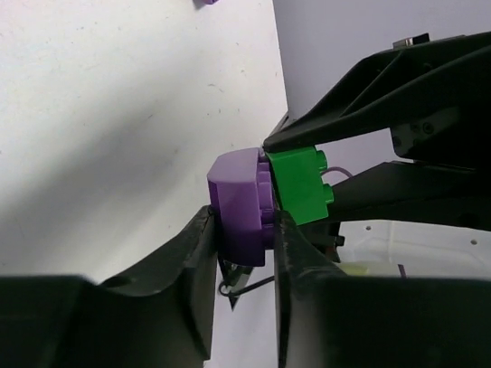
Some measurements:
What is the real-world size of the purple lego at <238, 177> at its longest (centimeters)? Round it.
Roughly 5 centimeters at its longest.

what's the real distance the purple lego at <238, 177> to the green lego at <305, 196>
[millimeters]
My estimate is 35 millimeters.

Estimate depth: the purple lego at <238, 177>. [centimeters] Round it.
About 13 centimeters.

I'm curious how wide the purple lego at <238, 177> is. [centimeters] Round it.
Probably around 2 centimeters.

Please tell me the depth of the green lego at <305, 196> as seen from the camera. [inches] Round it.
About 6 inches.

